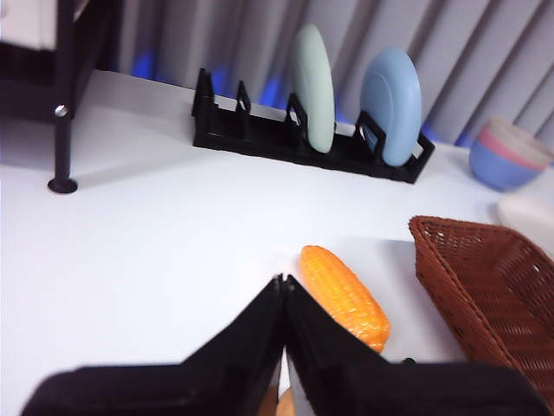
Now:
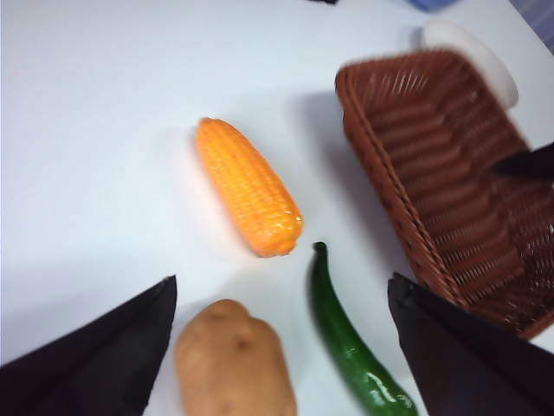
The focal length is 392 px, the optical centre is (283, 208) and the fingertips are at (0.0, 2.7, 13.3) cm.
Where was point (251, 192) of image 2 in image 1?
[343, 295]
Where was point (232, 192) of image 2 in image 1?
[327, 296]
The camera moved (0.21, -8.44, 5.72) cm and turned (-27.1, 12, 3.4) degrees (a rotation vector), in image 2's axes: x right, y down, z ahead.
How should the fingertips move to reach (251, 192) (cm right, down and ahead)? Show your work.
Same point in image 1: (343, 295)
Lens distortion: small
Without the rotation = (343, 295) rotated by (27.1, -12, -3.4) degrees = (258, 104)
Shift in y = 104 - 192 = -88 px
Pixels from centre = 104 - 208 = -104 px
Depth = (focal length × move down - pixels from centre × move ahead) / shift = (392 × (-8.44) - (-104) × 5.72) / (-88) = (-3308.48 - (-594.88)) / (-88) = -2713.6 / (-88) = 30.8 cm
Right of the camera = (x - centre x) × depth / focal length = (251 - 283) × 30.8 / 392 = -2.5 cm
Down from the camera = (y - centre y) × depth / focal length = (192 - 208) × 30.8 / 392 = -1.3 cm
Offset = (right, down, depth) - fingertips = (-2.5, -1.3, 30.8) - (0.0, 2.7, 13.3) = (-2.5, -4.0, 17.5) cm
Between the fingers? no
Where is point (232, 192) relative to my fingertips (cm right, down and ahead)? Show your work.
Same point in image 1: (327, 296)
Lens distortion: small
Without the rotation = (327, 296) rotated by (27.1, -12, -3.4) degrees = (243, 106)
Shift in y = 106 - 192 = -86 px
Pixels from centre = 106 - 208 = -102 px
Depth = (focal length × move down - pixels from centre × move ahead) / shift = (392 × (-8.44) - (-102) × 5.72) / (-86) = (-3308.48 - (-583.44)) / (-86) = -2725.04 / (-86) = 31.7 cm
Right of the camera = (x - centre x) × depth / focal length = (232 - 283) × 31.7 / 392 = -4.1 cm
Down from the camera = (y - centre y) × depth / focal length = (192 - 208) × 31.7 / 392 = -1.3 cm
Offset = (right, down, depth) - fingertips = (-4.1, -1.3, 31.7) - (0.0, 2.7, 13.3) = (-4.1, -4.0, 18.4) cm
Between the fingers? no
